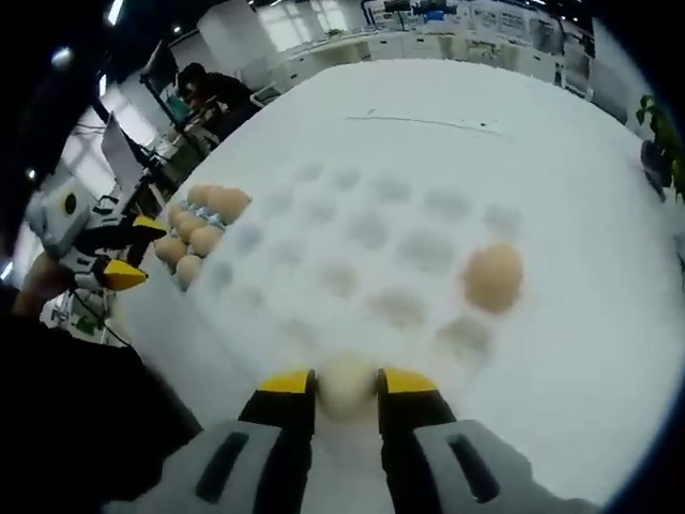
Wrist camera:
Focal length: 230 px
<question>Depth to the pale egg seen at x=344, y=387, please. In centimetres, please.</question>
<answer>about 10.9 centimetres</answer>
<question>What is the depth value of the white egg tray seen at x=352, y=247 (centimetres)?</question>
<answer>about 17.6 centimetres</answer>
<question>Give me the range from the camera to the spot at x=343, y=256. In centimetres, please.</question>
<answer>about 17.5 centimetres</answer>
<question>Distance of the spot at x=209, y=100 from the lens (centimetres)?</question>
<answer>about 125.6 centimetres</answer>
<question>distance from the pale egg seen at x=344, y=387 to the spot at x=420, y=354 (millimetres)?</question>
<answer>about 49 millimetres</answer>
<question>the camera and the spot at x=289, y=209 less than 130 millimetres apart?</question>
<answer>no</answer>
